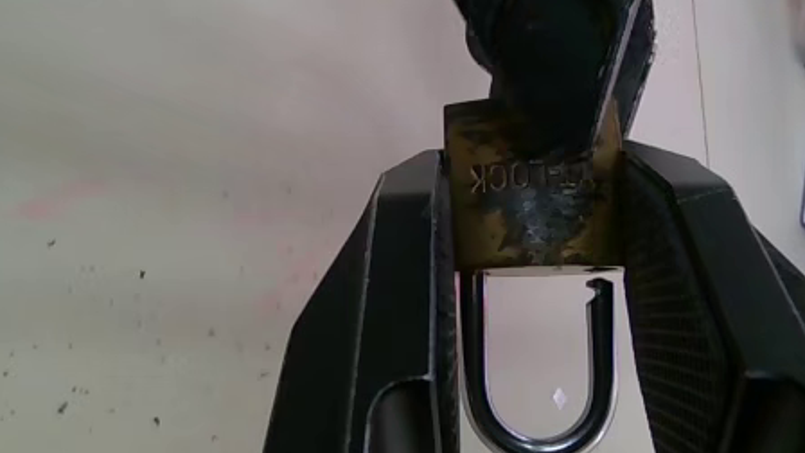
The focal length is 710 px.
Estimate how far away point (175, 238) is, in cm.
14.7
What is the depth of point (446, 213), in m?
0.09
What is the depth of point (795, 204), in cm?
34.5
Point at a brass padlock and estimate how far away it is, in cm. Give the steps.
Location: (527, 213)
Opposite edges: (451, 186), (613, 186)
Size in pixels = 613 - 451 = 162 px
True size: about 2.1 cm
Depth = focal length * true size / size in pixels = 710 * 2.1 / 162 = 9.2 cm
